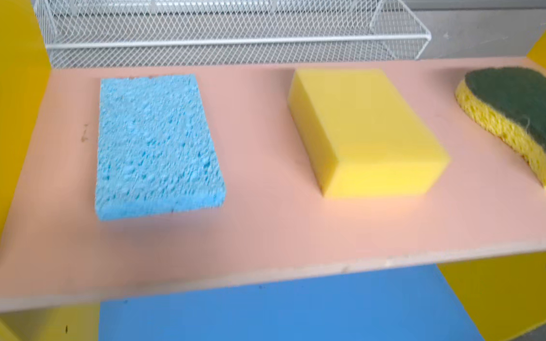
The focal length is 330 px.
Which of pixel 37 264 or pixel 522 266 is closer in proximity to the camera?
pixel 37 264

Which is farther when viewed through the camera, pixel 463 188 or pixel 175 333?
pixel 175 333

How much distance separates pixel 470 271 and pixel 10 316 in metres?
0.517

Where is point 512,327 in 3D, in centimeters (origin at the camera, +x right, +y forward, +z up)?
(26.6, 44.2, -17.2)

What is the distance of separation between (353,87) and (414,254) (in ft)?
0.373

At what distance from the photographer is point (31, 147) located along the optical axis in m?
0.189

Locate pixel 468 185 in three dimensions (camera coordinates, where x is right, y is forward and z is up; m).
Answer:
(0.125, 0.253, -0.011)

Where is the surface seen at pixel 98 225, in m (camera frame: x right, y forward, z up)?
(-0.098, 0.165, -0.029)

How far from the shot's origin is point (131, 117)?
0.211 m

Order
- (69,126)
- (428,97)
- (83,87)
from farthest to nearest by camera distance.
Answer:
(428,97) → (83,87) → (69,126)

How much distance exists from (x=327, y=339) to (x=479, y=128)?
277 millimetres

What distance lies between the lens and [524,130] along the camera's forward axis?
0.916 ft

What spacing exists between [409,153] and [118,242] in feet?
0.572

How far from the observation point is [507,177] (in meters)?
0.266

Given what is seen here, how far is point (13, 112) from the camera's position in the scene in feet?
0.566

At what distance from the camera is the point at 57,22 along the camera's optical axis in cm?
33.9

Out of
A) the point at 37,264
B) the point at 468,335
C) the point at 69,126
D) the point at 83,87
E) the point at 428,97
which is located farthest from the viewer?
the point at 468,335

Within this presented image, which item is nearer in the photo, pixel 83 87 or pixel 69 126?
pixel 69 126

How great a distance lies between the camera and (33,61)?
20.9cm

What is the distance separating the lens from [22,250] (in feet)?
0.474

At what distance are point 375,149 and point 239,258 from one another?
0.102 metres

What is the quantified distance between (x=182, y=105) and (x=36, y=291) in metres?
0.145

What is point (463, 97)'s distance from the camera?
1.034ft
